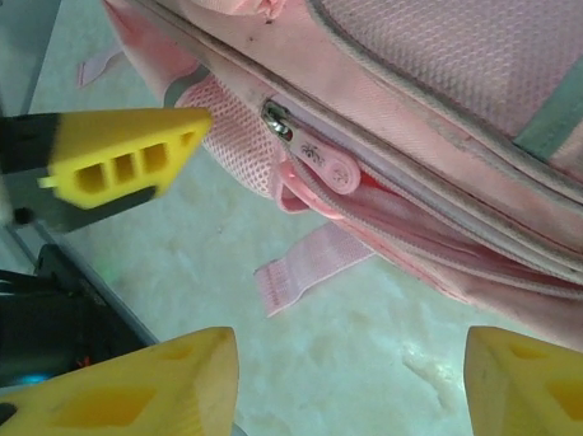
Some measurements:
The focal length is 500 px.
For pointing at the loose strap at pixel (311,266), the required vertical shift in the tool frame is down.
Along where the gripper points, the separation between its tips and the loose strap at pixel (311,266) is 13.8 centimeters.
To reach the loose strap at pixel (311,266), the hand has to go left.
